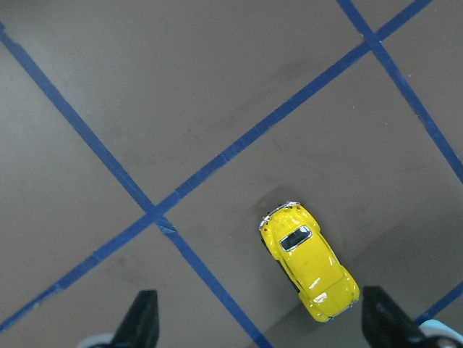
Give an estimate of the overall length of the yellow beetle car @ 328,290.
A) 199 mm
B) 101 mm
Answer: B
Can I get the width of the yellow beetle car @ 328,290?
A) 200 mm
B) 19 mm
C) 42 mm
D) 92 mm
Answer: C
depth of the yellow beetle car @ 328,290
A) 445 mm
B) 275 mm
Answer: B
